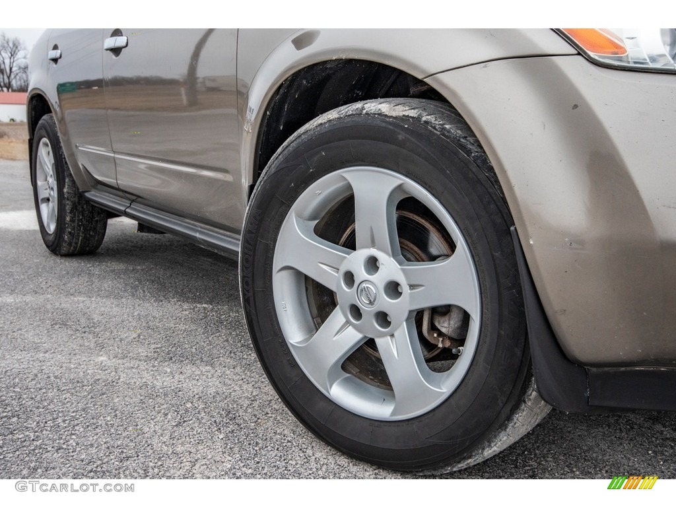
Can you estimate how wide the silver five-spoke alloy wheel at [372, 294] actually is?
Around 0.50 meters, I'd say.
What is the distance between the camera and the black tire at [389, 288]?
1.97 meters or so.
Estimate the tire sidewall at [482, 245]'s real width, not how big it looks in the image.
It's about 0.68 meters across.
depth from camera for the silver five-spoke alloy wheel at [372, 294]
That's 1.99 meters.
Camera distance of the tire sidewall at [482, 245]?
I'd estimate 1.82 meters.
